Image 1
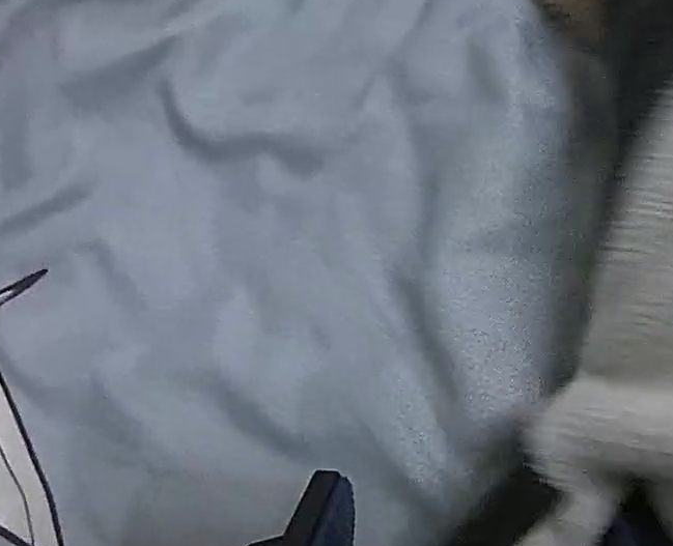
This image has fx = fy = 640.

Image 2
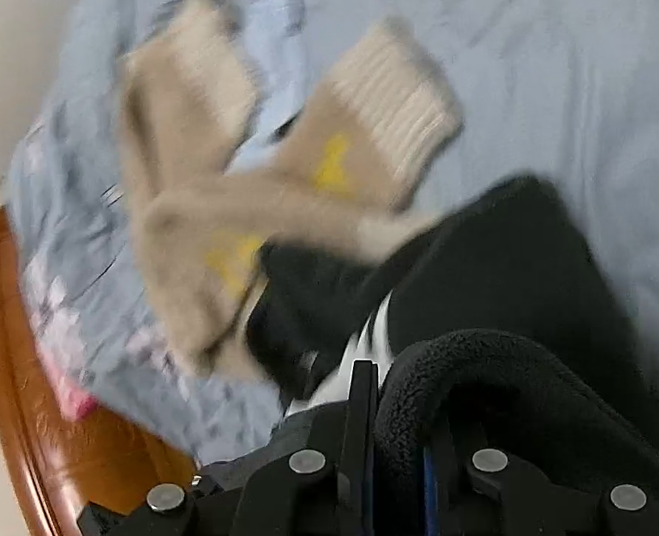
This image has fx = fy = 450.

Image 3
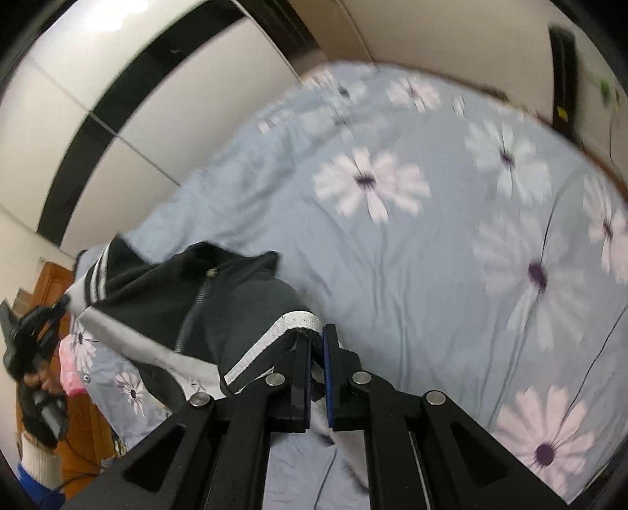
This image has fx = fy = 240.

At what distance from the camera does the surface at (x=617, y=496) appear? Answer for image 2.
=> around 5.8cm
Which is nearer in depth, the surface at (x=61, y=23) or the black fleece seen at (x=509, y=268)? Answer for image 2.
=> the black fleece seen at (x=509, y=268)
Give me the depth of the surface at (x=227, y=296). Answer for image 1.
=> around 15.6cm
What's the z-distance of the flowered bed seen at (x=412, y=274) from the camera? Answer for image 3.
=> around 35.8cm
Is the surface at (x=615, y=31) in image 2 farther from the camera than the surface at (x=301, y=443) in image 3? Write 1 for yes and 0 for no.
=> 0
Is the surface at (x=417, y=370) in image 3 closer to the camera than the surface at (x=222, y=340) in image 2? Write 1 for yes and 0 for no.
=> 1
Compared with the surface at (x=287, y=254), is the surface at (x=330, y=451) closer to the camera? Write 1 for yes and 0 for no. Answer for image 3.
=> 1
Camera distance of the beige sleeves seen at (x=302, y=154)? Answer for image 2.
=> around 28.3cm
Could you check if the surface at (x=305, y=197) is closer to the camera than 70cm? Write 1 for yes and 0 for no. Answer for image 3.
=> 1
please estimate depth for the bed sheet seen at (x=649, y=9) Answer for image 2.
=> around 10.8cm
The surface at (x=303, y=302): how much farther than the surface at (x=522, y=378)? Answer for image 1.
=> around 2.0cm
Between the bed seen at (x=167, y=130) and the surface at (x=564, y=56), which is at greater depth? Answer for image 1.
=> the bed seen at (x=167, y=130)
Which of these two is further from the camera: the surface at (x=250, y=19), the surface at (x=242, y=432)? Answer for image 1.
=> the surface at (x=250, y=19)
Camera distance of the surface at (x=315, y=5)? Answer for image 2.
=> around 24.2cm
